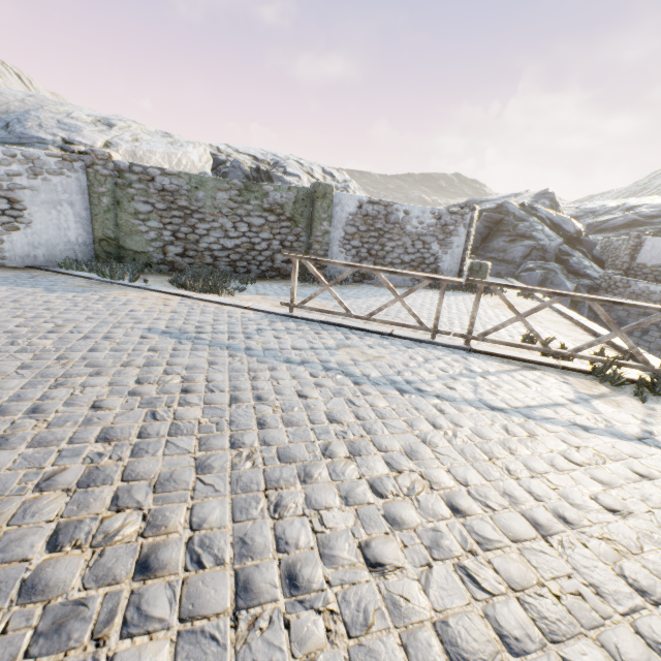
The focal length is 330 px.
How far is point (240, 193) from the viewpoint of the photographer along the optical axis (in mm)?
10188

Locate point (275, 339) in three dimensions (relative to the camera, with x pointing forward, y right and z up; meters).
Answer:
(5.47, -0.91, -0.15)

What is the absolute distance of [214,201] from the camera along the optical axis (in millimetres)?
10047

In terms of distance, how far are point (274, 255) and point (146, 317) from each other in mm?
5830

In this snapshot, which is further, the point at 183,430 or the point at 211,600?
the point at 183,430

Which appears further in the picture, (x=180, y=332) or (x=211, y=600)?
(x=180, y=332)

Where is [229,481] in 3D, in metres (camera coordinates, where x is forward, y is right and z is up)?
(2.42, -0.74, -1.11)

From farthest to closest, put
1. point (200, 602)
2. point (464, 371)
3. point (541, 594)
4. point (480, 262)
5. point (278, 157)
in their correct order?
1. point (278, 157)
2. point (480, 262)
3. point (464, 371)
4. point (541, 594)
5. point (200, 602)

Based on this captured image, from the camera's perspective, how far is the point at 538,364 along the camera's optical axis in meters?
5.58

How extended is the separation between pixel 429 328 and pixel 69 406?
5.30m

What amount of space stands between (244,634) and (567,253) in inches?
912

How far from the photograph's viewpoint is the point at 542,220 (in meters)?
20.4

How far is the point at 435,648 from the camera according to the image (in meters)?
1.57

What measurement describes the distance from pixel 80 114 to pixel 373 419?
1481 centimetres

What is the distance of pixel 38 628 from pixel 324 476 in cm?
168

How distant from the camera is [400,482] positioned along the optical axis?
259cm

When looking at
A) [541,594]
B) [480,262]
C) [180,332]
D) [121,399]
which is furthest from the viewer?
[480,262]

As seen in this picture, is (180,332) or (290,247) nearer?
(180,332)

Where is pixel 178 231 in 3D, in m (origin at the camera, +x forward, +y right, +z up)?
(10.02, -4.62, 2.99)

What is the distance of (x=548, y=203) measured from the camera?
26.1 meters

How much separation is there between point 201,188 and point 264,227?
6.93ft

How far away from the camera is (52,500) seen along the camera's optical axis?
6.95ft

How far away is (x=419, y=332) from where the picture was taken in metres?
6.75
